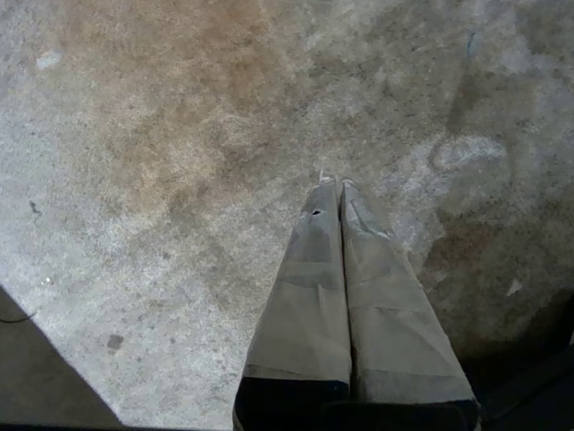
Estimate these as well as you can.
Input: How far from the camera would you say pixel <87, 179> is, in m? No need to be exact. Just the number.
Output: 0.51
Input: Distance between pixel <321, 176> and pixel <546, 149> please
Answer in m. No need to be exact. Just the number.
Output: 0.25
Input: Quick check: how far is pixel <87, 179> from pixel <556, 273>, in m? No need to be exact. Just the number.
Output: 0.56
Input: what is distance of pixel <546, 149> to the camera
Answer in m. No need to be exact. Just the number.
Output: 0.47
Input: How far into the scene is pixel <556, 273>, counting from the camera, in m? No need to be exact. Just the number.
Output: 0.50
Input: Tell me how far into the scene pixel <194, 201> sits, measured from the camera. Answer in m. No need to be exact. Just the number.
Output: 0.51
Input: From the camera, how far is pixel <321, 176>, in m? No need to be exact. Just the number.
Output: 0.49
